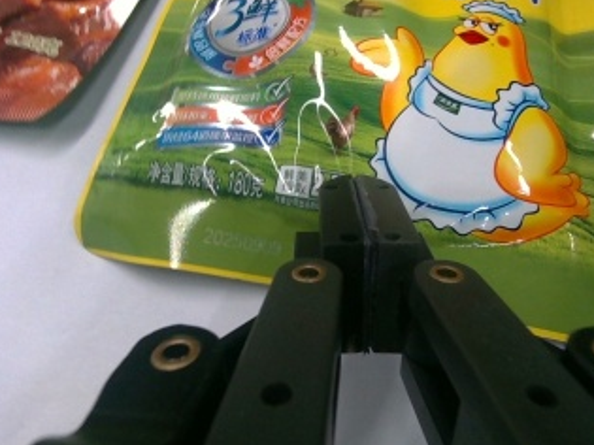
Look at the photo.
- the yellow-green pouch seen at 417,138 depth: 10.9 centimetres.
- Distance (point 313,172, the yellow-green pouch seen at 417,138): 3.0 centimetres.
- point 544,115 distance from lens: 11.2 centimetres.
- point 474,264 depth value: 9.6 centimetres.
